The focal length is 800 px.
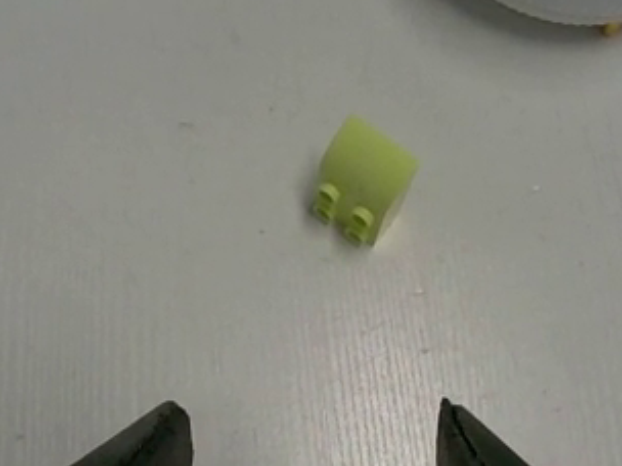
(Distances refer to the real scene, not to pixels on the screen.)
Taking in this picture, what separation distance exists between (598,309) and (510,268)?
0.134 feet

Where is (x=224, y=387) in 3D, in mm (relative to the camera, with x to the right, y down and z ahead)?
(-34, 60, 308)

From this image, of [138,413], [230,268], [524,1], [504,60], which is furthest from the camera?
[504,60]

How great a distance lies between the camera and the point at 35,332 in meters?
0.312

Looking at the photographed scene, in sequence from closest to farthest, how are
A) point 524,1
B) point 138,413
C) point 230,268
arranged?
point 138,413, point 230,268, point 524,1

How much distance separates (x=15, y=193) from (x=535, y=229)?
21.7 cm

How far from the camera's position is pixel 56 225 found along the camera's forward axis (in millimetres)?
330

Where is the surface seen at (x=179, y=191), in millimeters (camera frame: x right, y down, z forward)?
(-54, -17, 340)

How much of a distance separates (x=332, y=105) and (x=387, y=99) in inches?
0.98

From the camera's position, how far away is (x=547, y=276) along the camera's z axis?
335 mm

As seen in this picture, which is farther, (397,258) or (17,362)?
(397,258)

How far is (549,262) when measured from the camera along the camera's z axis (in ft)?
1.108

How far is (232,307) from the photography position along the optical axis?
0.321 meters

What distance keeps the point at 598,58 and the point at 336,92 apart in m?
0.125

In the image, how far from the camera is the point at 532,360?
320 millimetres

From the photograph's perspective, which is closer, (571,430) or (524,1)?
(571,430)

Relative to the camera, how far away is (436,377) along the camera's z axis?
315mm

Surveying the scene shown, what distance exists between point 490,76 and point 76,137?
0.184 m

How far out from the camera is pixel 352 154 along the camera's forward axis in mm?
303

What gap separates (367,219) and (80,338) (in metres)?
0.120

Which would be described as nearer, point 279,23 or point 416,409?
point 416,409

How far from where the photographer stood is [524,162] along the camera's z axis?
356 mm

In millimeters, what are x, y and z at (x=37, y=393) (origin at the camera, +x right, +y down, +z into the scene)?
(-104, 61, 303)
